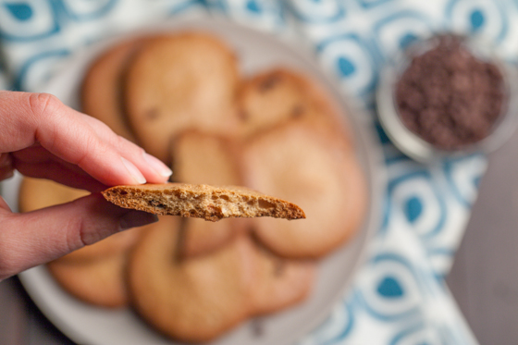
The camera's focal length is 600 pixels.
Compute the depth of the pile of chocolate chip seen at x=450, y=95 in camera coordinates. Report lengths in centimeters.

about 34.6 cm

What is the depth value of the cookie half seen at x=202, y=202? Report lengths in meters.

about 0.224 m

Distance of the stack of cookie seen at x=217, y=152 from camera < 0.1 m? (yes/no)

no

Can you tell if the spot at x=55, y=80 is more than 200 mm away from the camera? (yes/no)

yes

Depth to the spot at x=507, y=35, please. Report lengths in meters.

about 0.380 m

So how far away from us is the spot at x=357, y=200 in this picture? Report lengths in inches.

about 13.7 in

